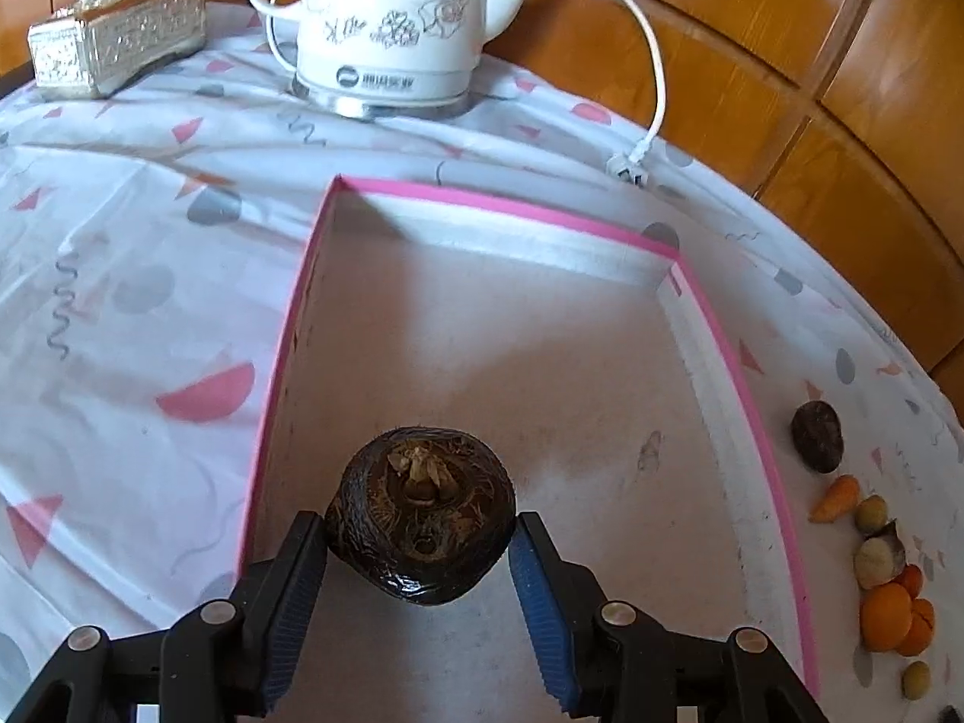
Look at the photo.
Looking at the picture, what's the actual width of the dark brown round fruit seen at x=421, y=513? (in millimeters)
42

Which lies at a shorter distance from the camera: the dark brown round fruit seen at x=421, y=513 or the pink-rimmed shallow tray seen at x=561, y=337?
dark brown round fruit

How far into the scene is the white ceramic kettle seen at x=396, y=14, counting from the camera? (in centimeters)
23.6

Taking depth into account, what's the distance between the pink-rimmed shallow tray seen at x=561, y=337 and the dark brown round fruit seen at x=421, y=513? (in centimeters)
12.8

